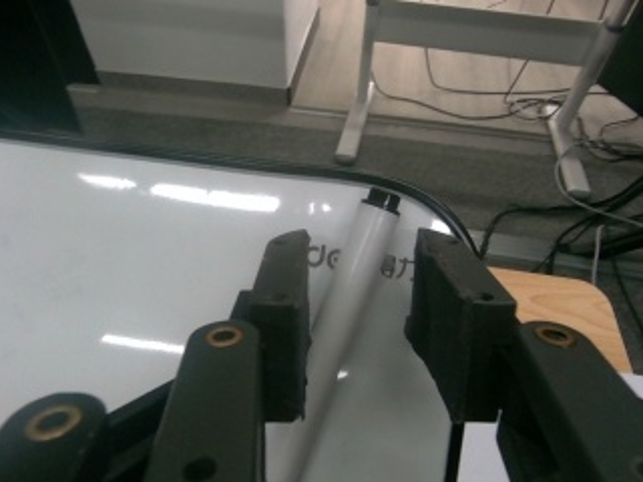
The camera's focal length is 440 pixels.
Input: How far does the camera sit from the white-barrelled marker near (350, 292)? If it isn't there, say "absent".
Output: 0.4 feet
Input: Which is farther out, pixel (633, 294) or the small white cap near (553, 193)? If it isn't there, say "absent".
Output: absent
Input: For this image, determine the depth of pixel (457, 67).
Output: 5.9 feet
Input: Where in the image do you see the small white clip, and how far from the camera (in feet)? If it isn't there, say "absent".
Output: absent
